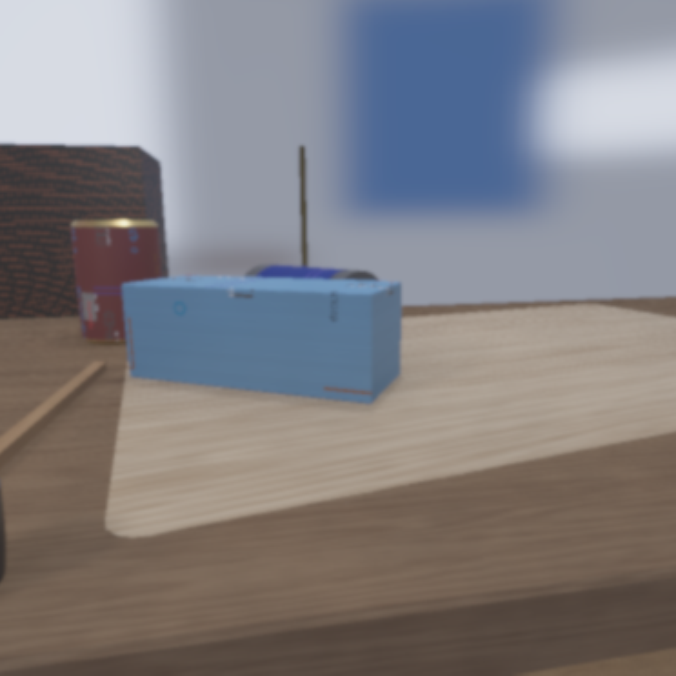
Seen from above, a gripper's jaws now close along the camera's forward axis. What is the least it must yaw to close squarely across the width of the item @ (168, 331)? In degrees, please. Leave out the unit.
21

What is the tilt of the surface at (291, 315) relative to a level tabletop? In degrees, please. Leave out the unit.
90

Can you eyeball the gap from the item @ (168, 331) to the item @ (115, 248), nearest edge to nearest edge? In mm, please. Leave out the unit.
75

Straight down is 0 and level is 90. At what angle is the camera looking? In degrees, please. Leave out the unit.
78

